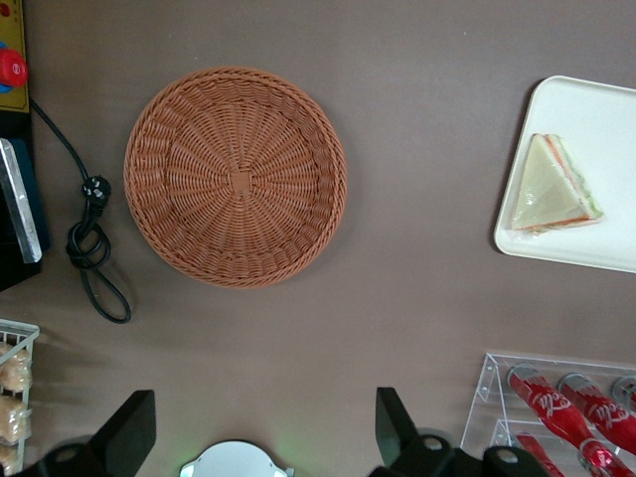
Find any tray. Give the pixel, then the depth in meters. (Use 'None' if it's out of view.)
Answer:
[597, 119], 0.567 metres
